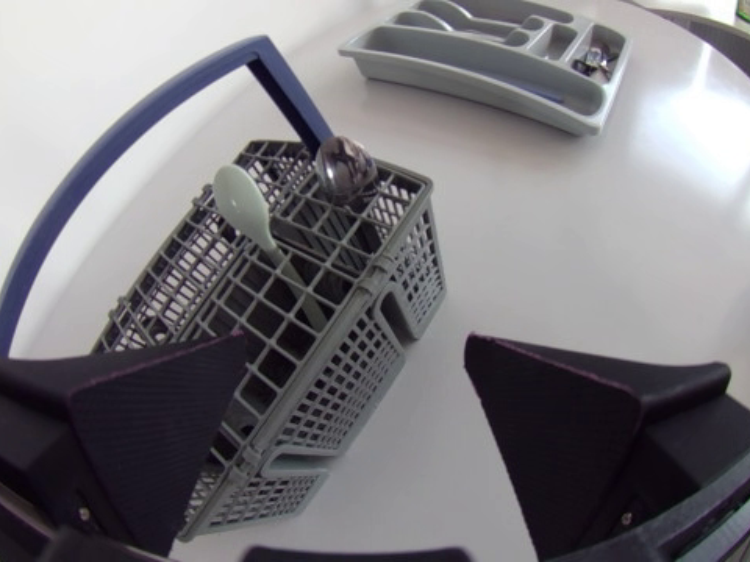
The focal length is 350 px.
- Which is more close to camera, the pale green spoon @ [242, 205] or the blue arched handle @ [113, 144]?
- The blue arched handle.
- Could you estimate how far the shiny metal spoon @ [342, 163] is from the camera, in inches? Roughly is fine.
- About 7 in.
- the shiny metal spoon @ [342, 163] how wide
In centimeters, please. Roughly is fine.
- About 3 cm.
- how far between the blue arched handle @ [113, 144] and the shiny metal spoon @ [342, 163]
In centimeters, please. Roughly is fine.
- About 10 cm.
